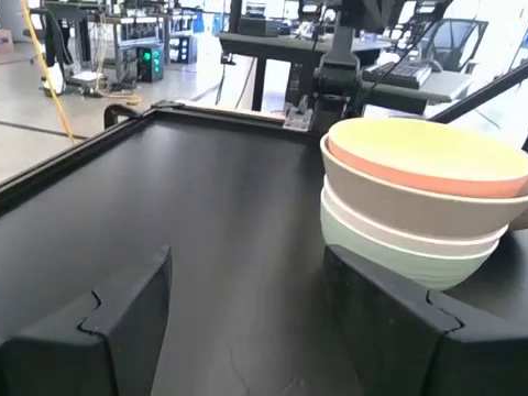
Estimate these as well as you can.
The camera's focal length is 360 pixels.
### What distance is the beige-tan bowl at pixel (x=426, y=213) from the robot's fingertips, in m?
Distance is 0.190 m.

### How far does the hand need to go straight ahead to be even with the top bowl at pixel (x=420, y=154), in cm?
About 22.8 cm.

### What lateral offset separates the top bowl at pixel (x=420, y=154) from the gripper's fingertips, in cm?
Just about 17.8 cm to the right.

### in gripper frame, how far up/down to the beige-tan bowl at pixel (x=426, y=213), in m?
Move 0.036 m down.

